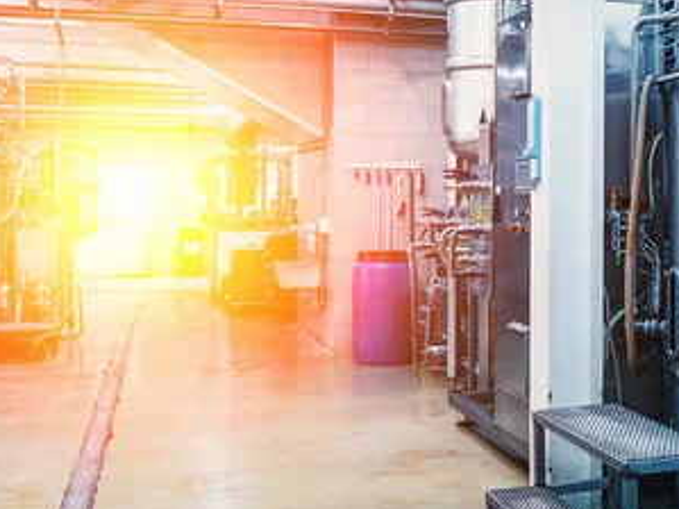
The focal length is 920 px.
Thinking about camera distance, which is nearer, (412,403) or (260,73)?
(412,403)

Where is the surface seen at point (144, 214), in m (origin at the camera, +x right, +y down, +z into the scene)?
(-3.77, -0.79, 18.53)

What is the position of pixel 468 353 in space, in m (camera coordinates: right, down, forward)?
(0.78, 0.59, 5.47)

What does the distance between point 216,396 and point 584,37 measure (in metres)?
3.63

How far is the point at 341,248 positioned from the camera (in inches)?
308

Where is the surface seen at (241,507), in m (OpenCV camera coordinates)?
(-0.40, 1.05, 3.91)

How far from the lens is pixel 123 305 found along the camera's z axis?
11.7m

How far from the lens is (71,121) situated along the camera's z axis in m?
16.4

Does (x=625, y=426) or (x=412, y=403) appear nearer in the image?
(x=625, y=426)

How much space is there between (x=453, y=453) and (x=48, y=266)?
16.6 feet

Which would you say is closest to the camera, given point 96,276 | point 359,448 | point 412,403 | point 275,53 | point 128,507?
point 128,507

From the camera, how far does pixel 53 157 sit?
27.3 ft

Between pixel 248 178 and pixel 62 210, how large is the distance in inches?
195

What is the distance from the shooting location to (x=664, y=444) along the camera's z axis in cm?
274

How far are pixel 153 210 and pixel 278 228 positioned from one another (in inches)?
316

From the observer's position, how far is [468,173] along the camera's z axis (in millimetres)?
6215

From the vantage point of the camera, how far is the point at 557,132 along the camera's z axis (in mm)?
3480

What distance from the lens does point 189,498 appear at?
13.3 feet

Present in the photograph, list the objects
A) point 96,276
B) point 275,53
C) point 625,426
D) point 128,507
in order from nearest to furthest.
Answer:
point 625,426 < point 128,507 < point 275,53 < point 96,276

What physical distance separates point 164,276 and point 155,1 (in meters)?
11.7

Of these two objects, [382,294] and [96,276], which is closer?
[382,294]

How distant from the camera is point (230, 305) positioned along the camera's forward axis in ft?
36.7

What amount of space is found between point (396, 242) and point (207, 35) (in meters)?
2.41
